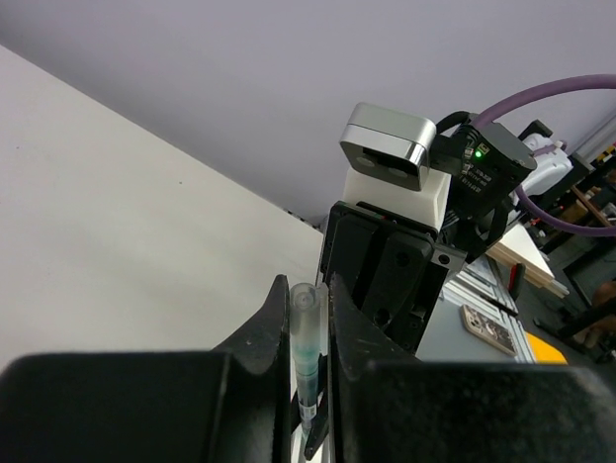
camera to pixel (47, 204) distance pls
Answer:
480 mm
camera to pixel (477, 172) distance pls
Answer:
244 mm
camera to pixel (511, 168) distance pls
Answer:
234 mm
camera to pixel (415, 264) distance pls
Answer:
195 mm
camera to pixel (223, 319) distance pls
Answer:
506 mm
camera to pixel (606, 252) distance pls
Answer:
3862 mm
